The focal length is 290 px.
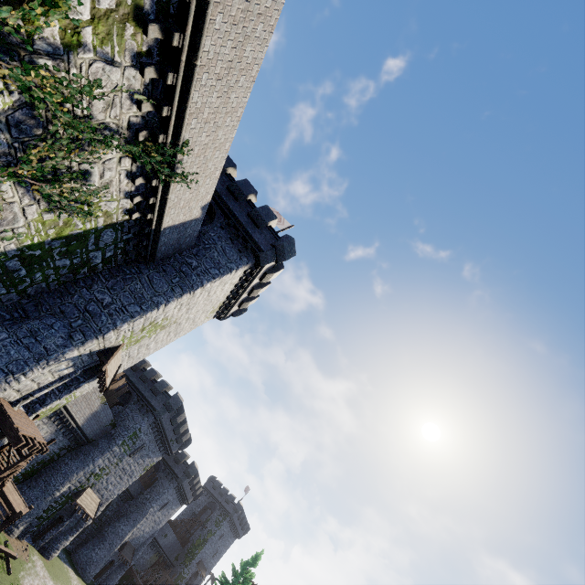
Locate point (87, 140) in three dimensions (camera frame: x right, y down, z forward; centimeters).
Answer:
(-574, -426, 819)

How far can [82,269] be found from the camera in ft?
44.3

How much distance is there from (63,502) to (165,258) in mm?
30580

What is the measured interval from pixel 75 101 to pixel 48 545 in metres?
43.1

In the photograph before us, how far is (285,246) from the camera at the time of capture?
807 inches

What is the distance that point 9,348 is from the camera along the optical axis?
11.4m

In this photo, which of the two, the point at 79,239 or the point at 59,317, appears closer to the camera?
the point at 79,239

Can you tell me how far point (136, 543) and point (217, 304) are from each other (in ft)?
155

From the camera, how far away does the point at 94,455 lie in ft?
98.9

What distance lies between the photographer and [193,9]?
23.3ft

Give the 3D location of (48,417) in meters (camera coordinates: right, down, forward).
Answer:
(-19.58, 10.03, 23.52)

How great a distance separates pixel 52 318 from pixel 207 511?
79592mm

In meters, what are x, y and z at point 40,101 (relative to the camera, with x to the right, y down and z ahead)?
(-5.69, -4.32, 6.61)

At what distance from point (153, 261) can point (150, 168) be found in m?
6.71

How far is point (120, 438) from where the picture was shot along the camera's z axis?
31875 mm

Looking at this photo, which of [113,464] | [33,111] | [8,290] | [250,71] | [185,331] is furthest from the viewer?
[113,464]

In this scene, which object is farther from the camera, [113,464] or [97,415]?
[113,464]

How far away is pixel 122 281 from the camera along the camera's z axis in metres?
14.9

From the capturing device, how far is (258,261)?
19812 mm

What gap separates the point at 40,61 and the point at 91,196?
15.1 ft

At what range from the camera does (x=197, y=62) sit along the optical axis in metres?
8.17

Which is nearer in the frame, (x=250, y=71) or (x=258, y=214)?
(x=250, y=71)

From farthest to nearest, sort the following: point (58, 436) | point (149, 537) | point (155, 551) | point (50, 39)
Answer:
1. point (155, 551)
2. point (149, 537)
3. point (58, 436)
4. point (50, 39)
